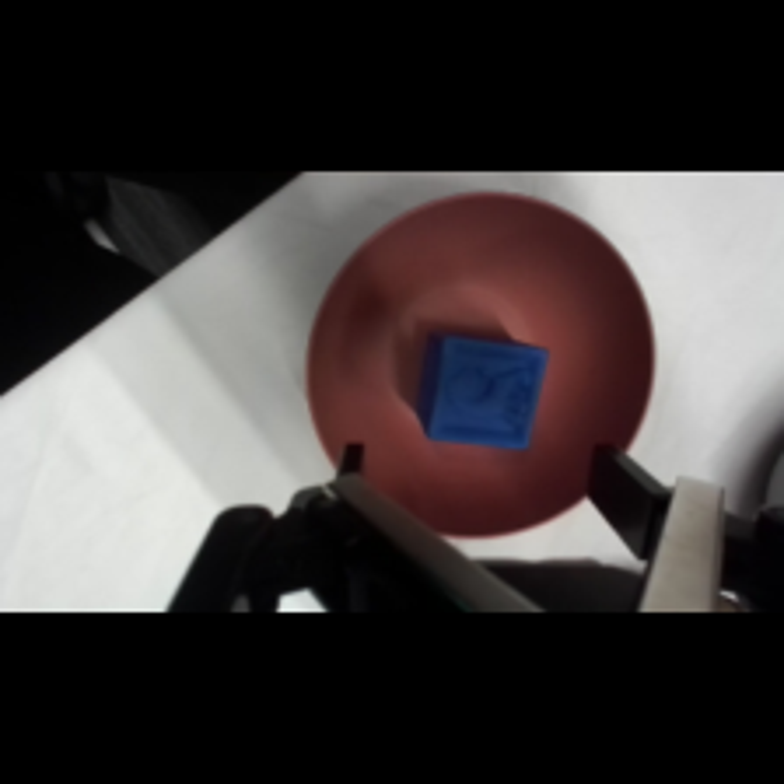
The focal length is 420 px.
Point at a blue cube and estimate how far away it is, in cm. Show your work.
Location: (484, 390)
Edge pixels: (472, 442), (488, 342)
Span in pixels = sqrt((488 - 472)**2 + (442 - 342)**2) = 101 px
Real span ~ 5.3 cm
Distance = focal length * real span / span in pixels = 420 * 5.3 / 101 = 22.0 cm
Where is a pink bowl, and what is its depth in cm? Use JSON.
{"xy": [369, 316], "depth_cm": 24.2}
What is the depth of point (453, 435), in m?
0.220
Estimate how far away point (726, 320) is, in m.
0.266
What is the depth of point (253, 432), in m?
0.269
